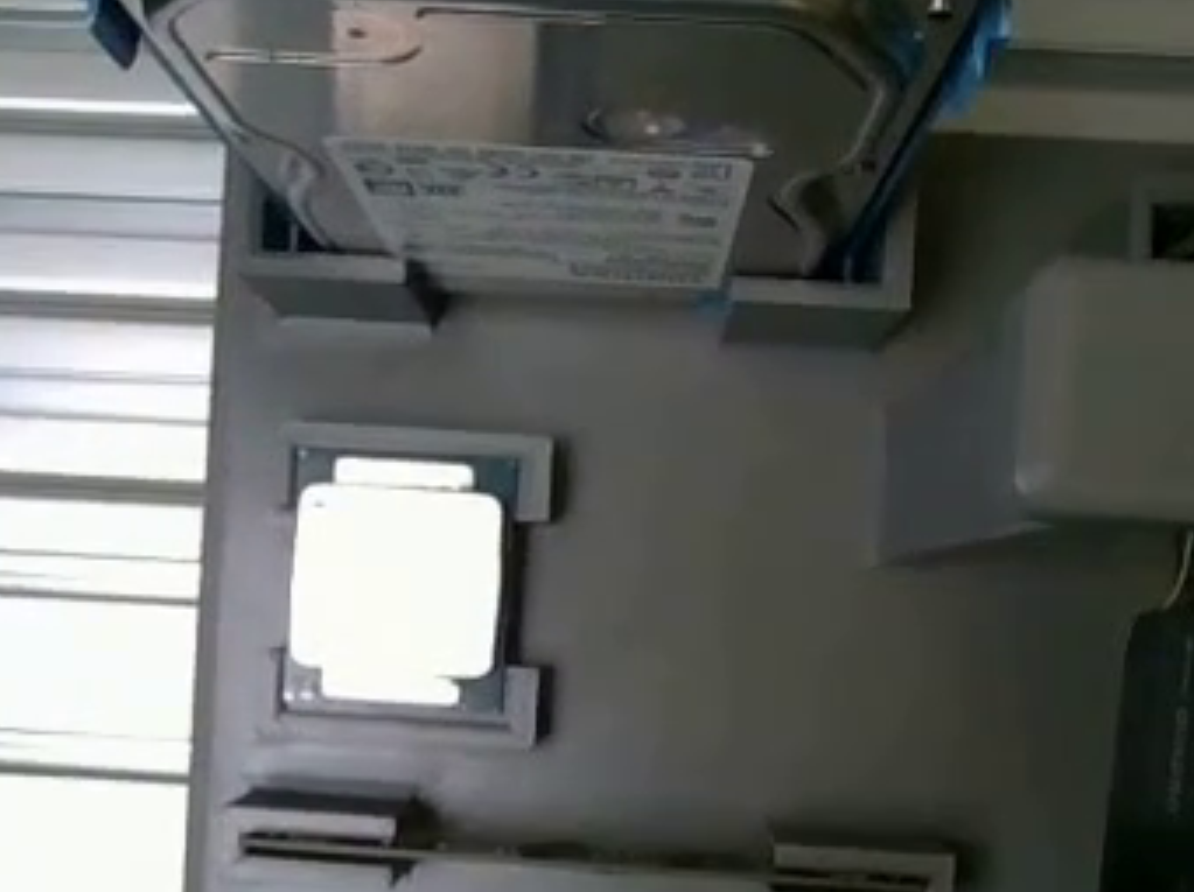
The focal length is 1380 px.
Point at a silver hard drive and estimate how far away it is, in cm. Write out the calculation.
Pixel: (488, 106)
Endpoints: (185, 94), (923, 132)
Size in pixels = sqrt((923 - 185)**2 + (132 - 94)**2) = 739 px
Physical size ~ 10.1 cm
Distance = focal length * physical size / size in pixels = 1380 * 10.1 / 739 = 18.9 cm
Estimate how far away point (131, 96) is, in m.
0.303
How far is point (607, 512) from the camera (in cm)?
29.2
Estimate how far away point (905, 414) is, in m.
0.271
